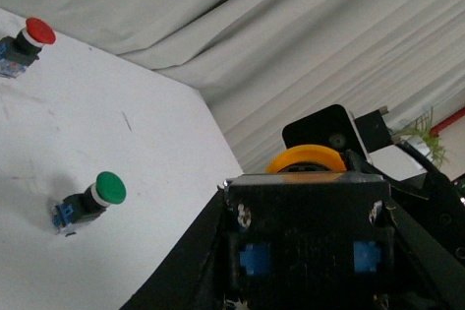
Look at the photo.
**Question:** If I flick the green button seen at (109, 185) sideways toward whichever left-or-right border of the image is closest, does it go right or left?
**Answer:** left

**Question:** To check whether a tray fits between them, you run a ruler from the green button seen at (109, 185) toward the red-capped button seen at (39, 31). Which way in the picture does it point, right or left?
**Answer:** left

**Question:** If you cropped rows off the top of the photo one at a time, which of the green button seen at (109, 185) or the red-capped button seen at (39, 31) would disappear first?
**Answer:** the red-capped button

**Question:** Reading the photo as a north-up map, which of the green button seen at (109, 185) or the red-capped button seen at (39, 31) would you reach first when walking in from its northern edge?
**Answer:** the red-capped button

